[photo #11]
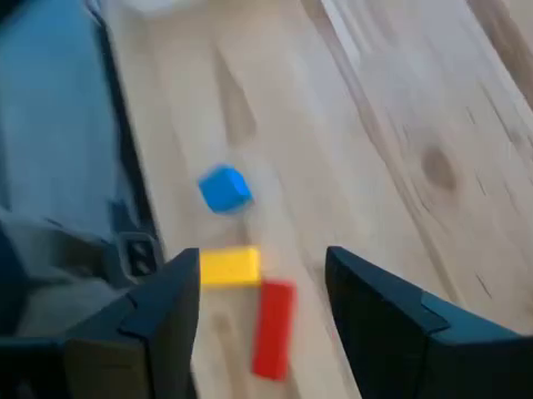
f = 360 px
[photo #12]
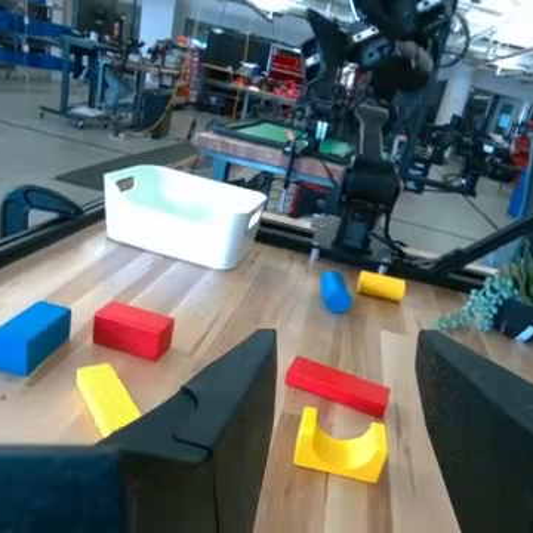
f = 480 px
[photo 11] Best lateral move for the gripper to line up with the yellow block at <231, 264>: left.
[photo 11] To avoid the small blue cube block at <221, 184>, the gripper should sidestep right.
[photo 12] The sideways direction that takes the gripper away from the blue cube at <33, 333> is right.
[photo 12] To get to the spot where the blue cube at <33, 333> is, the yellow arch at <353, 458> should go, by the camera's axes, 24.0 cm left, 8.6 cm up and 1.8 cm forward.
